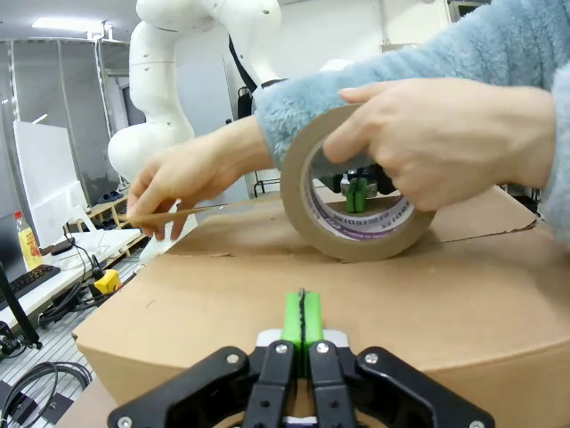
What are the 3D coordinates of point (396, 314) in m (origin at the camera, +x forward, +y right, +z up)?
(0.157, 0.059, -0.049)

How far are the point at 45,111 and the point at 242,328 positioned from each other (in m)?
3.176

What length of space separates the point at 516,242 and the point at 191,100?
13.425ft

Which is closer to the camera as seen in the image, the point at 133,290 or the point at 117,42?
the point at 133,290

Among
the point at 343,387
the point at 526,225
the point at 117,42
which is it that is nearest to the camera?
the point at 343,387

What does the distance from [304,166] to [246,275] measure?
8.9 centimetres

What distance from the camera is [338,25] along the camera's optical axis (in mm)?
3474

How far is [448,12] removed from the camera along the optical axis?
3.110 metres

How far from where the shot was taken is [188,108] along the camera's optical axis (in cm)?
377.6

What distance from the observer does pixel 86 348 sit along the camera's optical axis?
0.162 m

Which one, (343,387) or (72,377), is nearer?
(343,387)

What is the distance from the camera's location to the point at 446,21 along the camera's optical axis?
3157 millimetres

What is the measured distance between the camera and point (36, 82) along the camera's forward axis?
205.3cm

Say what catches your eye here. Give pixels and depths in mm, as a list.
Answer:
- tape roll [356, 191]: 311 mm

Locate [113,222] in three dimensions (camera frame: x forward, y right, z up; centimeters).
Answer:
(287.7, -172.8, -1.2)

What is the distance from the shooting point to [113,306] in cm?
20.7

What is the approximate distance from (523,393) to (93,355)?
0.248 m

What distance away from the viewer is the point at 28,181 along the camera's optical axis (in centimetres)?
65.7
